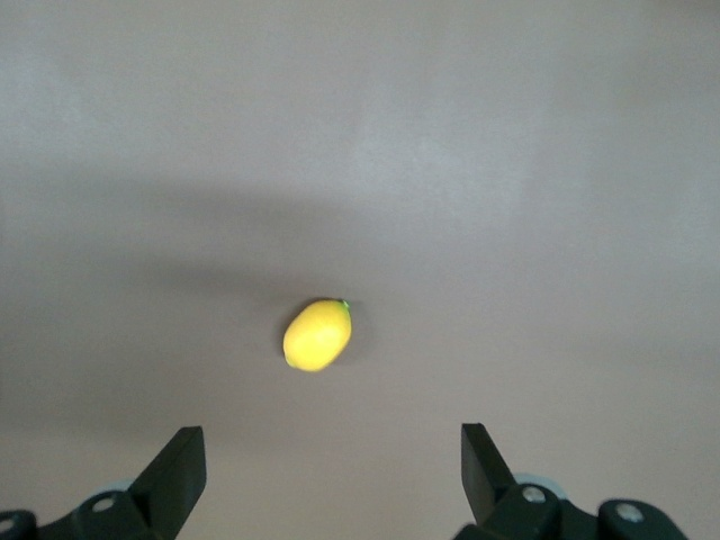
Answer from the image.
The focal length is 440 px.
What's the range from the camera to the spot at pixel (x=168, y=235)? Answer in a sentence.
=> The camera is 19.0 inches from the spot at pixel (x=168, y=235).
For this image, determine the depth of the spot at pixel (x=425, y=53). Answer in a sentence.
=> That's 17.8 inches.
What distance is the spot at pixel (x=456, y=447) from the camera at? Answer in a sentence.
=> I'd estimate 21.6 inches.
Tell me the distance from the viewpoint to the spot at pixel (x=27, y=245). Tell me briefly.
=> 18.9 inches from the camera.
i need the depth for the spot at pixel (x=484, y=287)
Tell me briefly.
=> 19.9 inches from the camera.
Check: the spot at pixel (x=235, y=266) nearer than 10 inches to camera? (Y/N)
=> N.
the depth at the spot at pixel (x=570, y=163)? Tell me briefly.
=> Around 18.9 inches.
